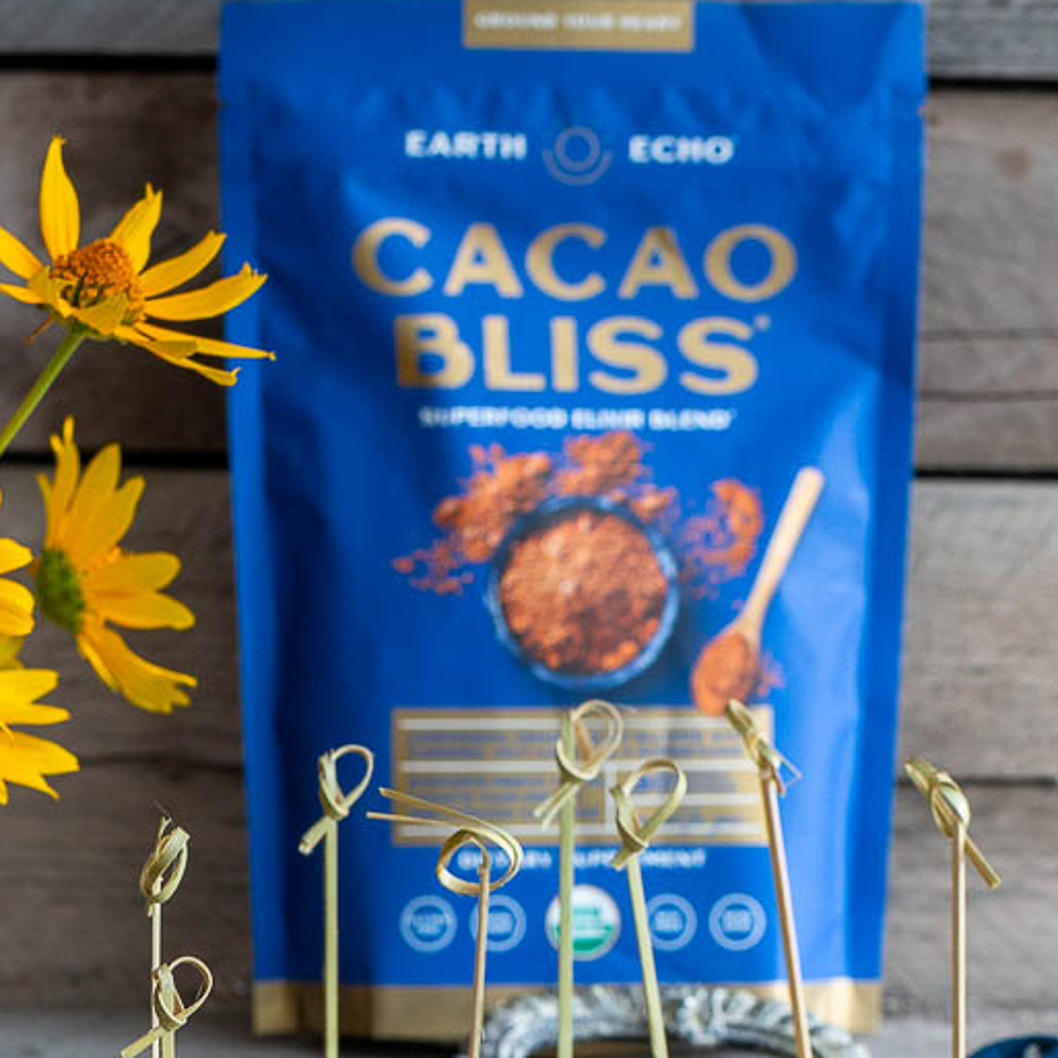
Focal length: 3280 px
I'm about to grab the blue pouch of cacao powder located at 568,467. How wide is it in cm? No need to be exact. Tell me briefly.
Somewhere near 16 centimeters.
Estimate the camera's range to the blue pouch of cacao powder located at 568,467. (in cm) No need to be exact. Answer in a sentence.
The blue pouch of cacao powder located at 568,467 sits about 77 centimeters away.
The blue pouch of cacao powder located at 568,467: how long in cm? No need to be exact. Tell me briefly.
Approximately 23 centimeters.
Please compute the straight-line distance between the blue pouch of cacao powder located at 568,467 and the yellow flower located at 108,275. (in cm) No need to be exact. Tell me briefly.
Around 19 centimeters.
